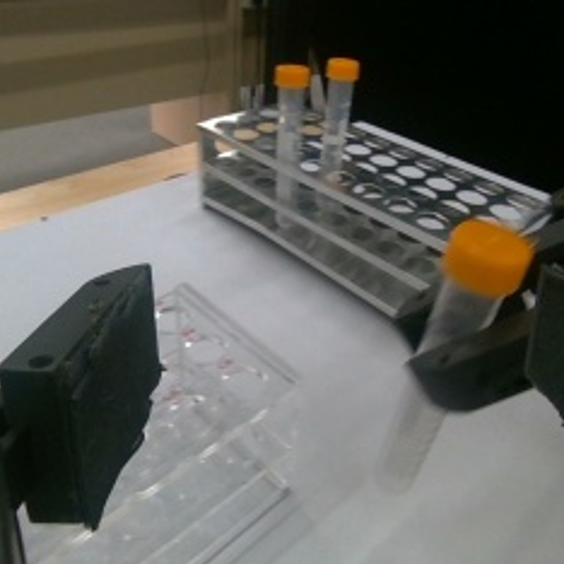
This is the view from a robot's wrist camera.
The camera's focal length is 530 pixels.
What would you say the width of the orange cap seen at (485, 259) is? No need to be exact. 2 centimeters
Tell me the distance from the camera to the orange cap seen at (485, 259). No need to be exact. 13 centimeters
